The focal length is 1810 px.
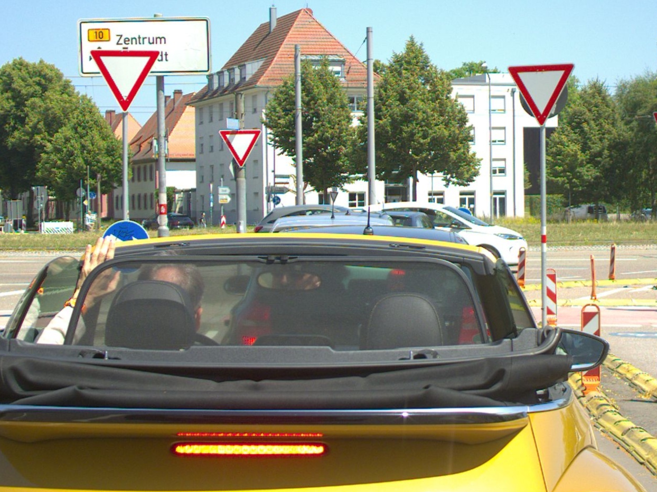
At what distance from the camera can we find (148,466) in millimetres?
3432

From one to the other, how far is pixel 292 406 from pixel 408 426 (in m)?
0.24

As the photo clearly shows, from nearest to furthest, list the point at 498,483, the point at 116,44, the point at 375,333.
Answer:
the point at 498,483 → the point at 375,333 → the point at 116,44

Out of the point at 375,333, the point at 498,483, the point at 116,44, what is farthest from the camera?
the point at 116,44

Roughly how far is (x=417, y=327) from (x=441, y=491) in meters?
1.19

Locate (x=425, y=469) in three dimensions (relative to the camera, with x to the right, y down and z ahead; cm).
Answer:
(19, 42, 346)

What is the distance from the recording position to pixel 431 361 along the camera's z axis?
15.1 ft

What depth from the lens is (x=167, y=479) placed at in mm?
3460

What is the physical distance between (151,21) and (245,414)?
2220cm

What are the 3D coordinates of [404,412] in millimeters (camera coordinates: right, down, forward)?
(155, 336, 3682)

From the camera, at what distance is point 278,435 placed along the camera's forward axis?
11.9ft

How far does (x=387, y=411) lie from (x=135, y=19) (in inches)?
877

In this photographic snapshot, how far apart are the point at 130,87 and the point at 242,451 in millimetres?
18190

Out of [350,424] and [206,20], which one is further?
[206,20]

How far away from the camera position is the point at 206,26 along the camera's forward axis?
83.8ft

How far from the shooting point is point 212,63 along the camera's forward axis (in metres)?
25.6

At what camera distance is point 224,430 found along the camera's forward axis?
11.9ft

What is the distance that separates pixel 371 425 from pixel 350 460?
32cm

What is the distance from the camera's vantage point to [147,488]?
3.46m

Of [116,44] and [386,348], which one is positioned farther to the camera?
[116,44]

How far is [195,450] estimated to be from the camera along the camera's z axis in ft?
11.3

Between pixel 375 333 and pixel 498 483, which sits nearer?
pixel 498 483

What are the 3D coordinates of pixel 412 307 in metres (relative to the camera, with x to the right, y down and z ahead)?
(0.21, 0.16, 4.62)
